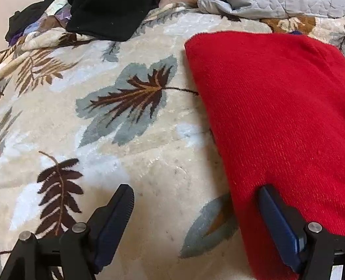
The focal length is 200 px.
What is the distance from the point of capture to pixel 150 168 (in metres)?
0.18

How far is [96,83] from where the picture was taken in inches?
10.56

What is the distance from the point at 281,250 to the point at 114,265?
0.424ft

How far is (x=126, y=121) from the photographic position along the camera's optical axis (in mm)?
219

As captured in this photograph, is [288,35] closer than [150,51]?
Yes

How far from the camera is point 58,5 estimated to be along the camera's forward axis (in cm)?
42.1

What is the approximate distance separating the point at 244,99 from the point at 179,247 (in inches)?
4.99

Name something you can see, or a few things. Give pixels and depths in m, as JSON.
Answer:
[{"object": "folded red garment", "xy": [281, 118], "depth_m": 0.126}, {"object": "leaf-patterned blanket", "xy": [97, 138], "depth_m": 0.211}]

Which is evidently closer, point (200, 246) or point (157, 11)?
point (200, 246)

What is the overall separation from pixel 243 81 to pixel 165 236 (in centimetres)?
14.2

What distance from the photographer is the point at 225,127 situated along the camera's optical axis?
5.85 inches

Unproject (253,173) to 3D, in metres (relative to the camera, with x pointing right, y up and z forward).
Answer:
(0.051, -0.021, 0.119)

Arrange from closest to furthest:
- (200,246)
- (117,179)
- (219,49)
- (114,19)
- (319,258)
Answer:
(319,258) → (200,246) → (117,179) → (219,49) → (114,19)

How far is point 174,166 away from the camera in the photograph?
180 mm

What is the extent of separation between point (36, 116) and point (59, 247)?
0.800ft

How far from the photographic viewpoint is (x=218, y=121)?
0.16 metres

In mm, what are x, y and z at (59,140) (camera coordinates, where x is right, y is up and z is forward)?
(-137, -1, 218)

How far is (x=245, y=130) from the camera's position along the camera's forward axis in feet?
0.44
